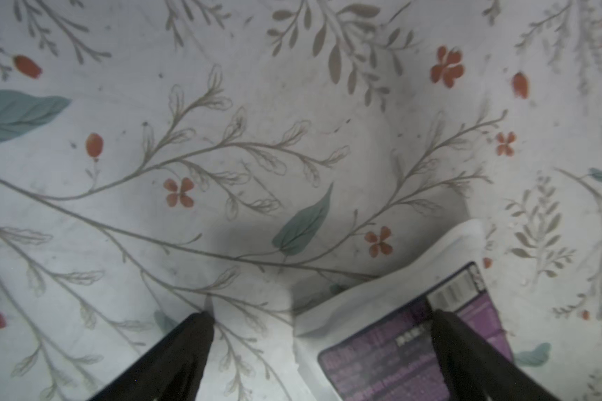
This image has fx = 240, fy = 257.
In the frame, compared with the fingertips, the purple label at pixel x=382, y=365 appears lower.
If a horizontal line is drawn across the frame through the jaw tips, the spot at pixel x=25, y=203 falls above it.
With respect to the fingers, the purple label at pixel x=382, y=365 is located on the right.
